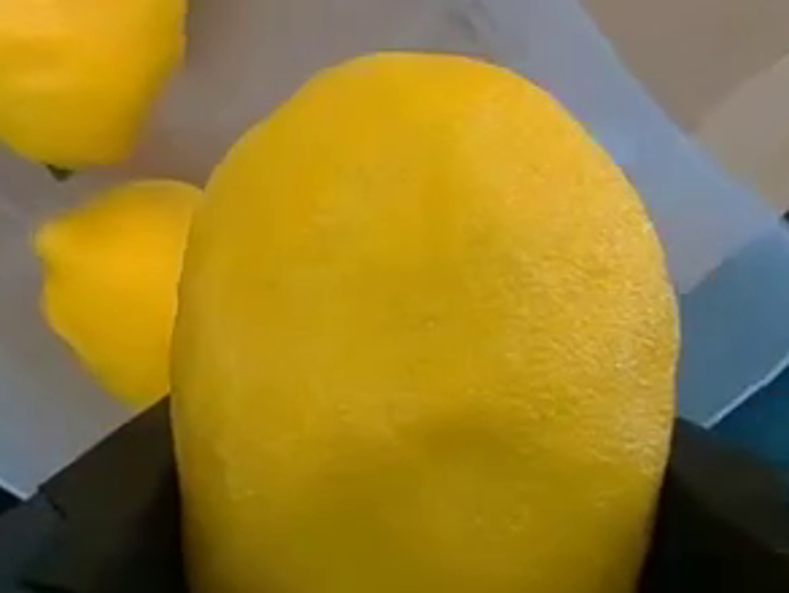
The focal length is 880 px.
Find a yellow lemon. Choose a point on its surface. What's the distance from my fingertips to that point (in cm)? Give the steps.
Where the fingertips would meet: pixel (378, 422), depth ≈ 11.0 cm
Yellow lemon: pixel (426, 397), depth ≈ 7.1 cm
Forward = object depth − fingertip depth = 7.1 − 11.0 = -3.9 cm
Right of the fingertips ≈ 0.0 cm
Down from the fingertips ≈ -0.9 cm
Straight-line distance = √(forward² + right² + down²) = √((-3.9)² + 0.0² + (-0.9)²) = 4.0 cm
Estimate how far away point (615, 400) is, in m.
0.07
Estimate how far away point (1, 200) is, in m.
0.22
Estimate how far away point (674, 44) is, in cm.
23.0
